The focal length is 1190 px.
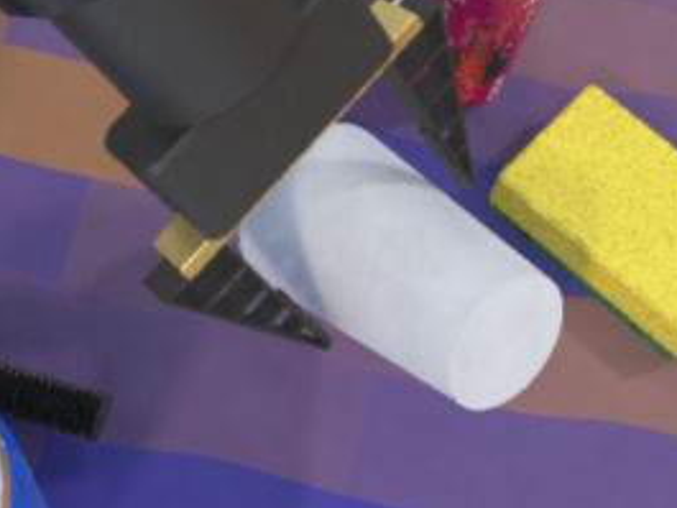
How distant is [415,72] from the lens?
388 mm

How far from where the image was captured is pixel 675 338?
499 millimetres

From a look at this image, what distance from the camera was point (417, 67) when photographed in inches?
15.32

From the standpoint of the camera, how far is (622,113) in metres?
0.53

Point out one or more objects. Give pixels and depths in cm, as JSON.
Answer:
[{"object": "sponge", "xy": [632, 223], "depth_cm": 50.9}]

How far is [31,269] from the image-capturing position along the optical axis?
1.642 ft

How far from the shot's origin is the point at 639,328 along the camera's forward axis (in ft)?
1.69

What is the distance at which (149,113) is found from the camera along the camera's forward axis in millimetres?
332

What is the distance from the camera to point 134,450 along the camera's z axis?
475 mm
